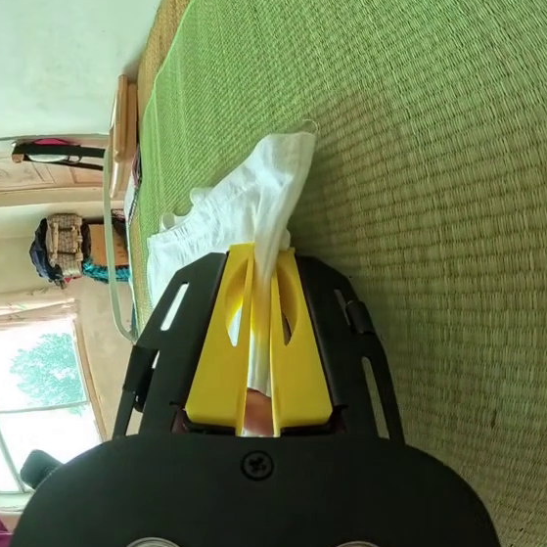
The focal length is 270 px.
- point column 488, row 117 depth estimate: 81 millimeters
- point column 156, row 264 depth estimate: 531 millimeters
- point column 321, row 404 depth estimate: 65 millimeters
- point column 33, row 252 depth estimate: 1748 millimeters
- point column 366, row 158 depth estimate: 136 millimeters
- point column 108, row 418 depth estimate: 2577 millimeters
